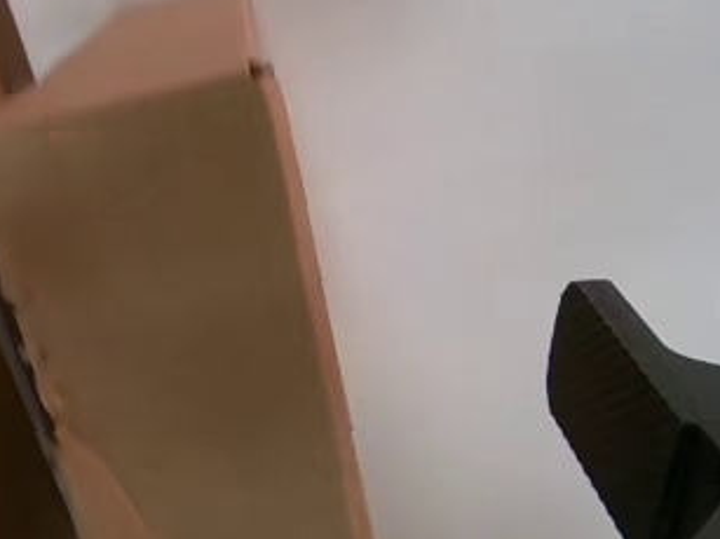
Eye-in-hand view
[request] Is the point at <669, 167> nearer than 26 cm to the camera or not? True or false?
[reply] False.
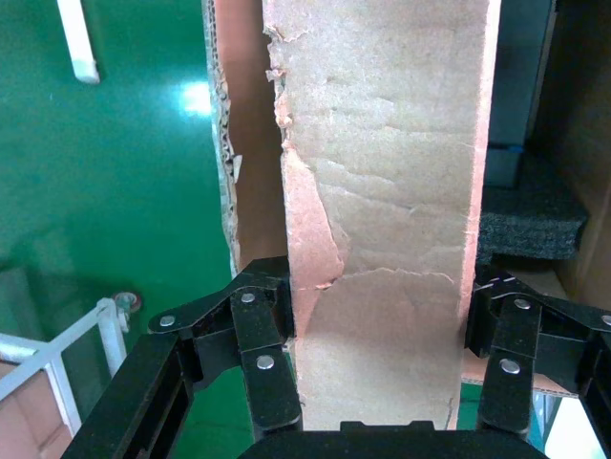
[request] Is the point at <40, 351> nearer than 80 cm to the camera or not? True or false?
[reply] False.
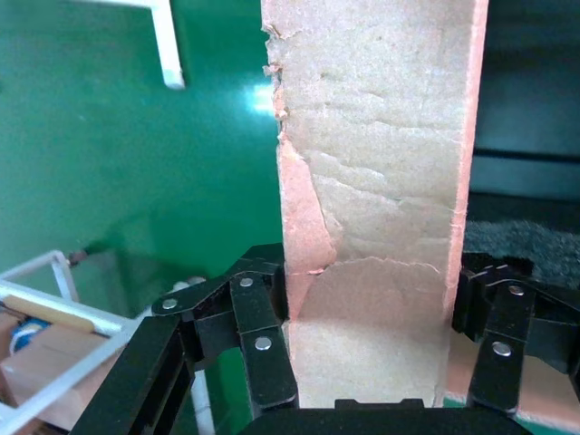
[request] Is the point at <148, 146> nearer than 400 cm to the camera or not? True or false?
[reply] True.
